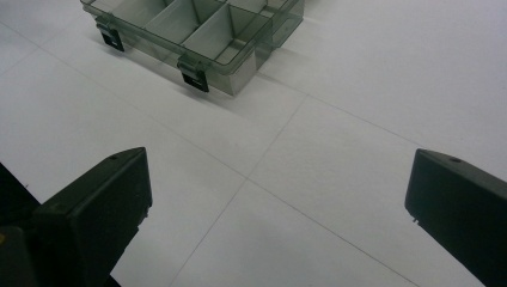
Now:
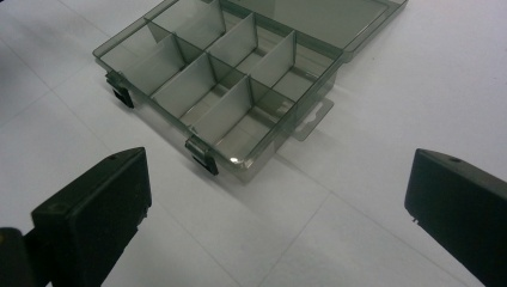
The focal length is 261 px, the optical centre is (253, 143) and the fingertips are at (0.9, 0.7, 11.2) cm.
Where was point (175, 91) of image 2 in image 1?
[163, 25]
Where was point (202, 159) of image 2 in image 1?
[193, 73]
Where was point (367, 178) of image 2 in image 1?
[337, 82]
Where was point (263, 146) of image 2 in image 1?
[245, 54]
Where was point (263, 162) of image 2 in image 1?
[247, 77]
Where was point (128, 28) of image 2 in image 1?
out of view
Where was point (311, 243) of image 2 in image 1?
[294, 133]
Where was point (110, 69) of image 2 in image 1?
[100, 12]
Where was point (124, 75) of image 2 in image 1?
[114, 15]
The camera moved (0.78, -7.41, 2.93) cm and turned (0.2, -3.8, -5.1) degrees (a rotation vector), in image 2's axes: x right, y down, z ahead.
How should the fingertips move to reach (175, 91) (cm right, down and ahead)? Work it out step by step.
Same point in image 1: (163, 25)
Lens distortion: small
With the camera's turn undone = (163, 25) rotated by (-0.2, 3.8, 5.1) degrees = (193, 22)
Shift in y = 22 - 91 = -69 px
Pixels from centre = 22 - 143 = -121 px
Depth = (focal length * move down - pixels from centre * move ahead) / shift = (261 * (-7.41) - (-121) * 2.93) / (-69) = (-1934.01 - (-354.53)) / (-69) = -1579.48 / (-69) = 22.9 cm
Right of the camera = (x - centre x) * depth / focal length = (175 - 253) * 22.9 / 261 = -6.8 cm
Down from the camera = (y - centre y) * depth / focal length = (91 - 143) * 22.9 / 261 = -4.6 cm
From the fingertips = (right, down, depth) - fingertips = (-6.8, -4.6, 22.9) - (0.9, 0.7, 11.2) = (-7.7, -5.3, 11.7) cm
Would the fingertips close on that exact spot? no
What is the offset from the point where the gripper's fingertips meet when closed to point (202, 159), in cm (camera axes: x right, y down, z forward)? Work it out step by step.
Same point in image 1: (193, 73)
Lens distortion: small
With the camera's turn undone = (193, 73) rotated by (-0.2, 3.8, 5.1) degrees = (217, 71)
Shift in y = 71 - 159 = -88 px
Pixels from centre = 71 - 143 = -72 px
Depth = (focal length * move down - pixels from centre * move ahead) / shift = (261 * (-7.41) - (-72) * 2.93) / (-88) = (-1934.01 - (-210.96)) / (-88) = -1723.05 / (-88) = 19.6 cm
Right of the camera = (x - centre x) * depth / focal length = (202 - 253) * 19.6 / 261 = -3.8 cm
Down from the camera = (y - centre y) * depth / focal length = (159 - 143) * 19.6 / 261 = 1.2 cm
From the fingertips = (right, down, depth) - fingertips = (-3.8, 1.2, 19.6) - (0.9, 0.7, 11.2) = (-4.7, 0.5, 8.4) cm
Would the fingertips close on that exact spot? no
